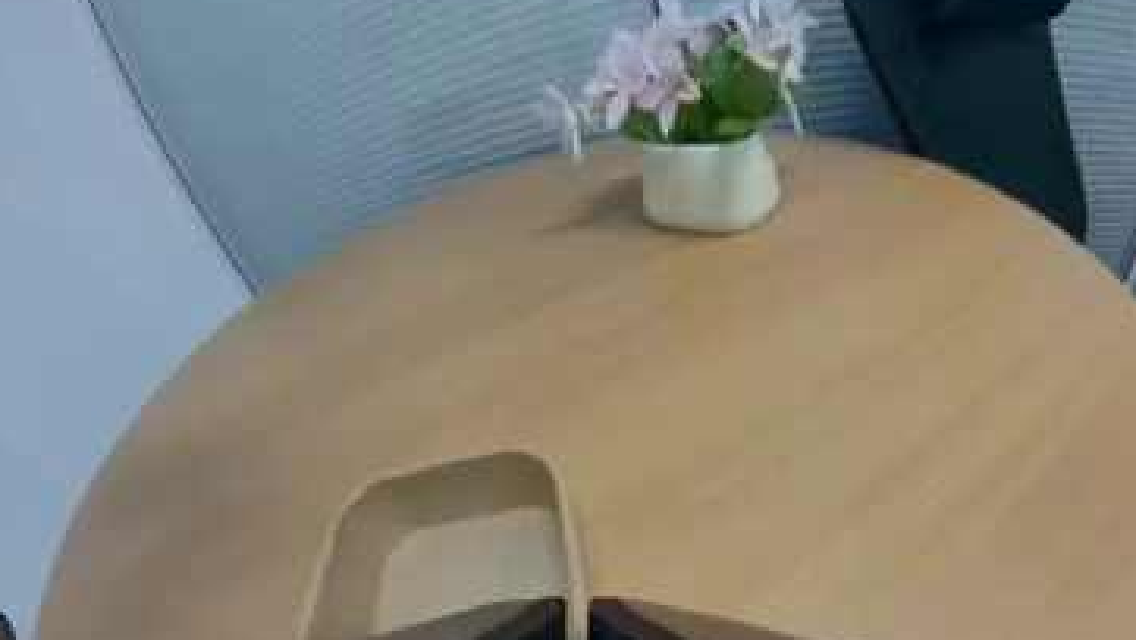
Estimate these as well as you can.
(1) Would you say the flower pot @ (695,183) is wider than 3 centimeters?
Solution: Yes
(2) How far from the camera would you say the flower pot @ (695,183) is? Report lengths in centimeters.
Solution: About 36.0 centimeters
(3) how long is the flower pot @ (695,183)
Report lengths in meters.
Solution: About 0.111 meters
